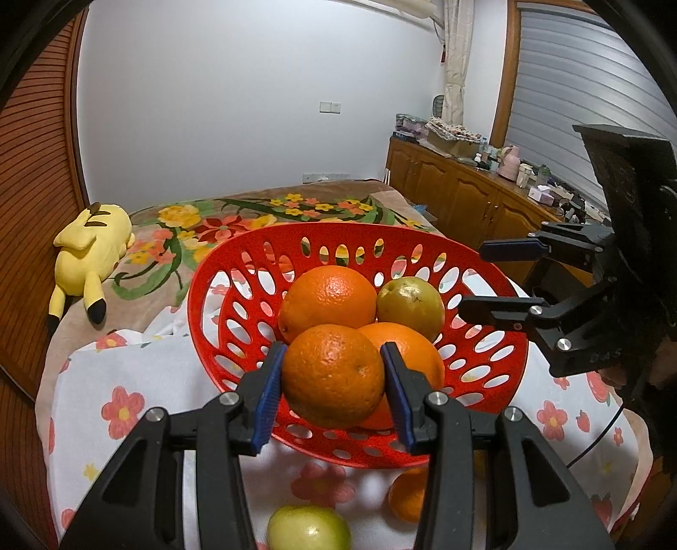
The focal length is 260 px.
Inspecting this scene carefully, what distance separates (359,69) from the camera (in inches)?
58.60

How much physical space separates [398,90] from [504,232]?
1.453m

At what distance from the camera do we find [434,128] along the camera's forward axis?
1.466 metres

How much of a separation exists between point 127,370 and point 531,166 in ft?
6.403

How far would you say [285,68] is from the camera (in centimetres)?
132.7

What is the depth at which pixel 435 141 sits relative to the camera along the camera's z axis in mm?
1525

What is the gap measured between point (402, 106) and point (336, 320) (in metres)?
2.282

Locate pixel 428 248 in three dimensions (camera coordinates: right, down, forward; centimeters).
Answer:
(9.6, -3.4, 25.9)

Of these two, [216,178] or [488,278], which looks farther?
[216,178]

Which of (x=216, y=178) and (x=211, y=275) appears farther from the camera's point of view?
(x=216, y=178)

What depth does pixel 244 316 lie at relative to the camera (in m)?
0.209

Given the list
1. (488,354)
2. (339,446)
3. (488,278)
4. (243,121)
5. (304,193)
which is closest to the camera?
(339,446)

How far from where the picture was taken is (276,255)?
0.242m

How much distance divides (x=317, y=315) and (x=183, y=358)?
0.467 ft

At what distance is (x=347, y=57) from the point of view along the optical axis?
139.4 cm

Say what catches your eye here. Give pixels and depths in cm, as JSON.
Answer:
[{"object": "orange", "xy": [332, 376], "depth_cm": 8.7}]

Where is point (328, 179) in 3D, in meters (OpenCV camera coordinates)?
(-0.072, -0.835, 2.039)

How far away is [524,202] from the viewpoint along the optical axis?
1.071 m
